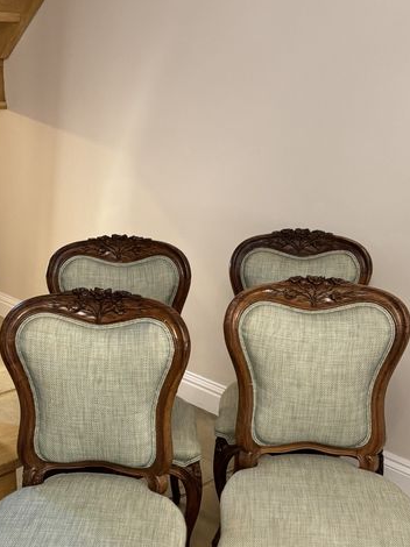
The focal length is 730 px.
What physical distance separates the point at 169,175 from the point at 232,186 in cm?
38

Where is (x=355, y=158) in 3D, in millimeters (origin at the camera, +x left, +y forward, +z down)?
(-531, 2653, -400)

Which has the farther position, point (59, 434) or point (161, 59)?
point (161, 59)

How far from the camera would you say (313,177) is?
2792 millimetres

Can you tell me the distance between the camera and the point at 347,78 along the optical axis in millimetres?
2630

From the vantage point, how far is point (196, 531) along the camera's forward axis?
95.3 inches

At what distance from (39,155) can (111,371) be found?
240 cm

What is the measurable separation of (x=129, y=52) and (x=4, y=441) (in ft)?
6.01

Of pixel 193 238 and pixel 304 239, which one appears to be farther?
pixel 193 238

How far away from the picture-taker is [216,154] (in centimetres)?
313

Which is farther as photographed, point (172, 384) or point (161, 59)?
point (161, 59)

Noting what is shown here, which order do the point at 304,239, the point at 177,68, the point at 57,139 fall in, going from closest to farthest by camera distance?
the point at 304,239
the point at 177,68
the point at 57,139

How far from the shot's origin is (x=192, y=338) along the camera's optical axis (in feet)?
11.0

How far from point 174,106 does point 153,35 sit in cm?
32

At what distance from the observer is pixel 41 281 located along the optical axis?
420 centimetres

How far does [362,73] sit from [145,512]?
1.66m

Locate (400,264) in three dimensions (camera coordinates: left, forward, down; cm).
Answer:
(-68, 258, -3)

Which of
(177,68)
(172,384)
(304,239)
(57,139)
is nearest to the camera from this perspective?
(172,384)

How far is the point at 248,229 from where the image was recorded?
3063 millimetres

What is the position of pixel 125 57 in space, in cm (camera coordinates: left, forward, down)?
(36, 339, -97)

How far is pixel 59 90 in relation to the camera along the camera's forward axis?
3746 mm

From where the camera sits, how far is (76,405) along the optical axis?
1858 mm

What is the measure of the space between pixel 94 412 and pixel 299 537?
60 centimetres
